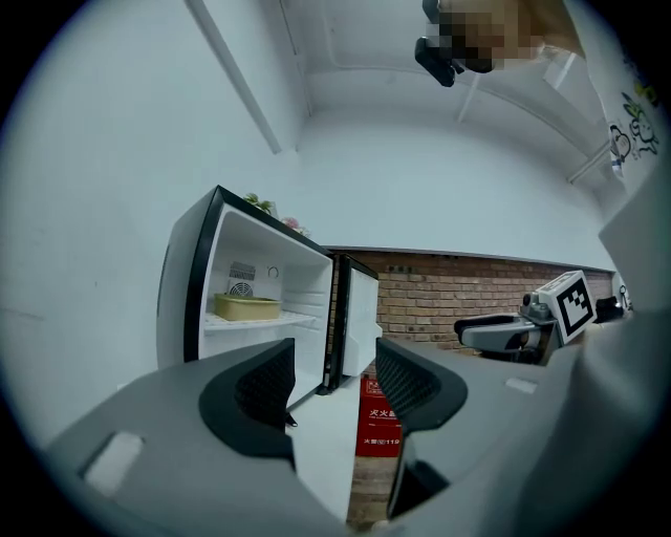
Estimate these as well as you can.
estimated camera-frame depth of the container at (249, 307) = 32 cm
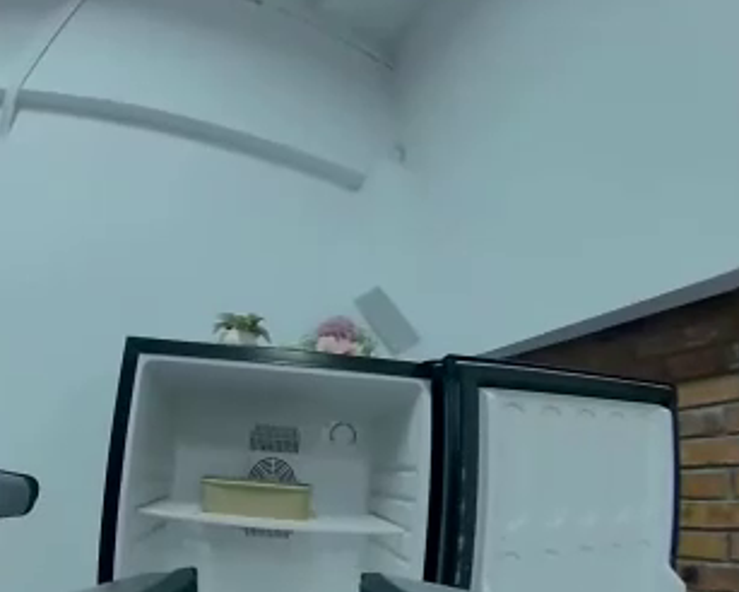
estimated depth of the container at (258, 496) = 41 cm
